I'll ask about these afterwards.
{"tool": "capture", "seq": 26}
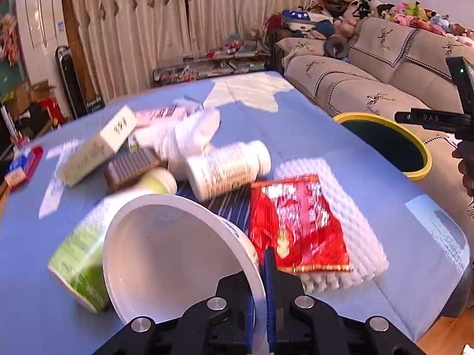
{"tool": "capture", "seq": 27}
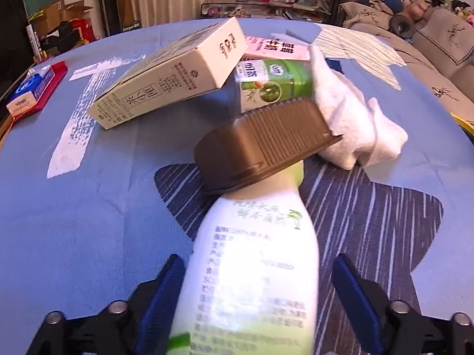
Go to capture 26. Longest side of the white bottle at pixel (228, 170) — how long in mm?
91 mm

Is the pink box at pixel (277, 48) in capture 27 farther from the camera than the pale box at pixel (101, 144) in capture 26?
no

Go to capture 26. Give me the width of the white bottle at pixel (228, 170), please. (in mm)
46 mm

